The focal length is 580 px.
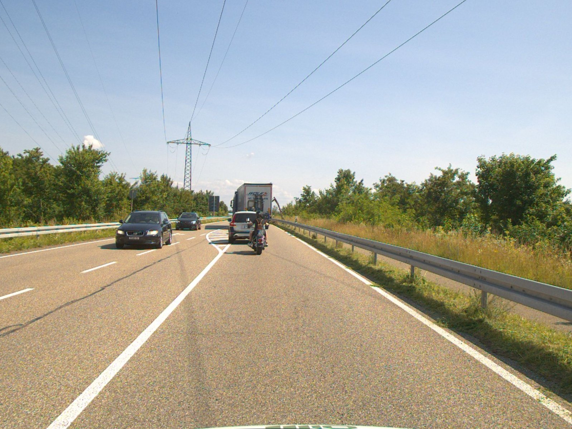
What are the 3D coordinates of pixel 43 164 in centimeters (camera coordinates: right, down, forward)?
(-1626, -317, 3853)

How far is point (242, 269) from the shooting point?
50.5 feet

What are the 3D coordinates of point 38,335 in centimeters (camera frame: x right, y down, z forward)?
(-295, 138, 687)

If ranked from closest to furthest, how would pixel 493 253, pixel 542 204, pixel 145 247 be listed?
pixel 493 253, pixel 145 247, pixel 542 204

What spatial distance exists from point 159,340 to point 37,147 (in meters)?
36.1

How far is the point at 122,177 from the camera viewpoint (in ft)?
197

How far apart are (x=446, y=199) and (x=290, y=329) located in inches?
1634

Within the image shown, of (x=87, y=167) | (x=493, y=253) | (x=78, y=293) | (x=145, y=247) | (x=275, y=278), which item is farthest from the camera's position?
(x=87, y=167)

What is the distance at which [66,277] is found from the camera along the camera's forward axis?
12984mm

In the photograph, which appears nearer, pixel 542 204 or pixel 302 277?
pixel 302 277

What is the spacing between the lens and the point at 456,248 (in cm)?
1887

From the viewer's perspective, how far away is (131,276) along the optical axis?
13.4 meters

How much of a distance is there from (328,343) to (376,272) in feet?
24.7

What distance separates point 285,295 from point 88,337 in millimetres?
4416

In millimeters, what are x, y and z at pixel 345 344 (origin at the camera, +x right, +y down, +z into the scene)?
(687, 1437, 6737)

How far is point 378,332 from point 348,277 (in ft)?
19.3

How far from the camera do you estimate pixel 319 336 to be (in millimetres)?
7128

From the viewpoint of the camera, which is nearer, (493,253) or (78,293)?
(78,293)

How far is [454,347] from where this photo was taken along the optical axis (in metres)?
6.60

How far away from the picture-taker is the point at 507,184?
35.2m

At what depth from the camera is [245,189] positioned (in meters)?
52.3

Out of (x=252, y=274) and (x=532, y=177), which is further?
(x=532, y=177)

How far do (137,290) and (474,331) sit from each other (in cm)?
633
